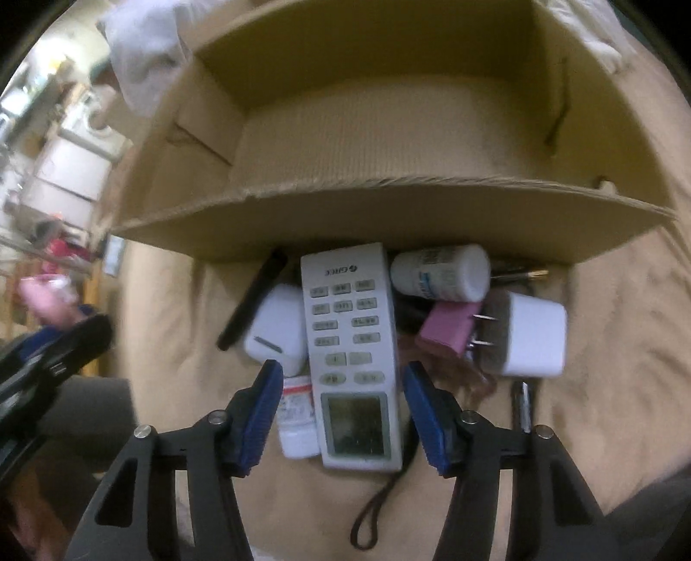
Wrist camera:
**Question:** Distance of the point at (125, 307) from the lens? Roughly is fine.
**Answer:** roughly 25 centimeters

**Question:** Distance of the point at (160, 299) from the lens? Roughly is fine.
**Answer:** roughly 22 centimeters

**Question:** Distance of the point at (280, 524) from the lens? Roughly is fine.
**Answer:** roughly 15 centimeters

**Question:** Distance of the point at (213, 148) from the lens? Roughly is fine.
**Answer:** roughly 20 centimeters

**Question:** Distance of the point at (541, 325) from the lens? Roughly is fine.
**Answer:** roughly 11 centimeters

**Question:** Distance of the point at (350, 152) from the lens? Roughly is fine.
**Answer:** roughly 18 centimeters

